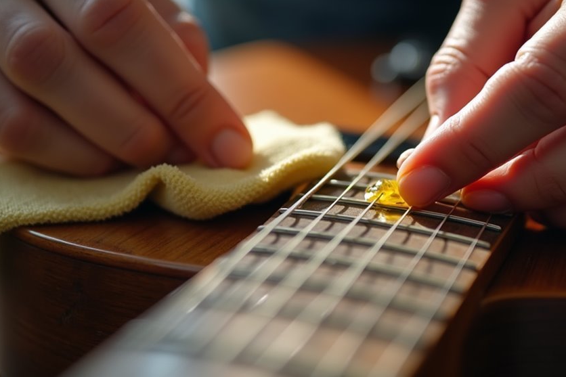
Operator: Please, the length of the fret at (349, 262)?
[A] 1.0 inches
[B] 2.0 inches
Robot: B
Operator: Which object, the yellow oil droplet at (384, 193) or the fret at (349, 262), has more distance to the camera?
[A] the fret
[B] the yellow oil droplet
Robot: B
